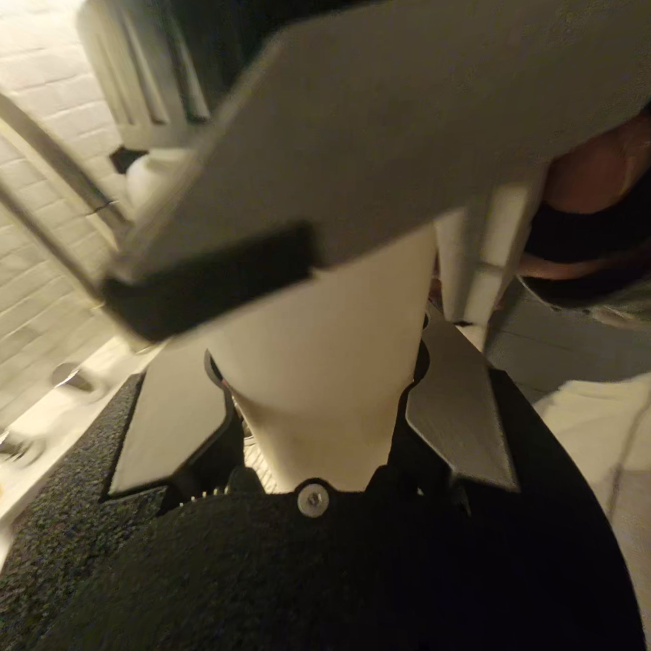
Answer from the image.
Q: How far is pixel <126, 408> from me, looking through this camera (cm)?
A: 7.4 cm
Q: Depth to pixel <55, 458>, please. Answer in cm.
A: 38.4 cm
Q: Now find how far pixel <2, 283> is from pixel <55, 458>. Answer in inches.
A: 9.8 in
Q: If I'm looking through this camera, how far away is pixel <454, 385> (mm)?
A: 83 mm
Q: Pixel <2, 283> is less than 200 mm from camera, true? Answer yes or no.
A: no
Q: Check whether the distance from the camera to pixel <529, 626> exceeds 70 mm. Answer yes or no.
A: no
